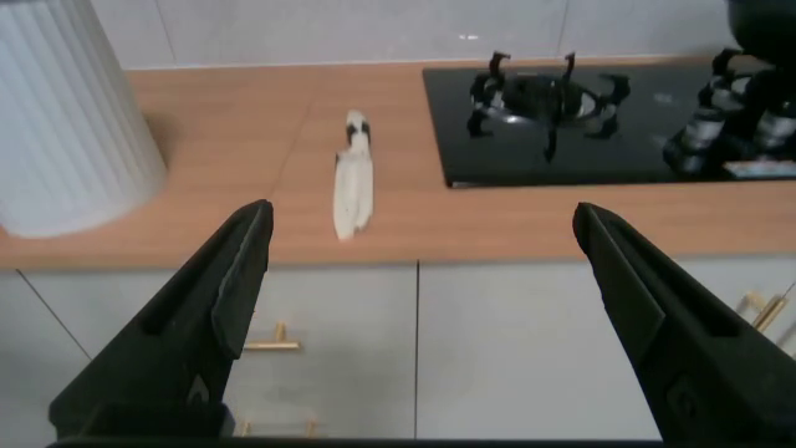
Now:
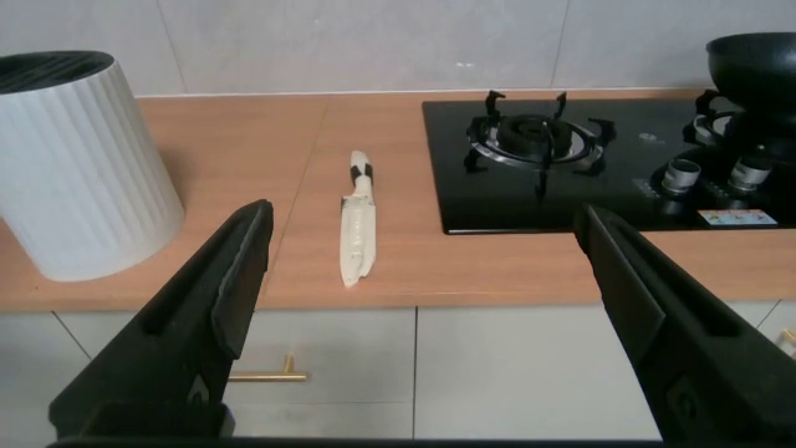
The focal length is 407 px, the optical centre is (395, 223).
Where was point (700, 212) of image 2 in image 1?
[727, 163]
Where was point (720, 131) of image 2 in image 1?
[740, 90]
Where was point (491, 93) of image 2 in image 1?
[495, 56]
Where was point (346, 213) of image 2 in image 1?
[341, 169]
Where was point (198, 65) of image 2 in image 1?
[188, 35]
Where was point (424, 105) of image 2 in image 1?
[425, 71]
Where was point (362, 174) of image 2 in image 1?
[359, 131]
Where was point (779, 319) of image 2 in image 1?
out of view
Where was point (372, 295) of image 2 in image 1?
[369, 249]
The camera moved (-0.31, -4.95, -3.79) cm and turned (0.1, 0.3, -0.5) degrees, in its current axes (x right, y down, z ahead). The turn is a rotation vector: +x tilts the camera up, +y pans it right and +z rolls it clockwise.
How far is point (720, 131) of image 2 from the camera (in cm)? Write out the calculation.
Same point in image 1: (740, 90)
Lens distortion: small
Without the rotation = (740, 90) rotated by (-0.1, -0.3, 0.5) degrees = (737, 94)
Parallax in y = 94 - 131 = -37 px
Pixels from centre = 94 - 223 = -129 px
Depth = (focal length × move down - pixels from centre × move ahead) / parallax = (407 × (-4.95) - (-129) × (-3.79)) / (-37) = (-2014.65 - 488.91) / (-37) = -2503.56 / (-37) = 67.7 cm
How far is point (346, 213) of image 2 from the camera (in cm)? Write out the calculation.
Same point in image 1: (341, 169)
Lens distortion: small
Without the rotation = (341, 169) rotated by (-0.1, -0.3, 0.5) degrees = (339, 169)
Parallax in y = 169 - 213 = -44 px
Pixels from centre = 169 - 223 = -54 px
Depth = (focal length × move down - pixels from centre × move ahead) / parallax = (407 × (-4.95) - (-54) × (-3.79)) / (-44) = (-2014.65 - 204.66) / (-44) = -2219.31 / (-44) = 50.4 cm
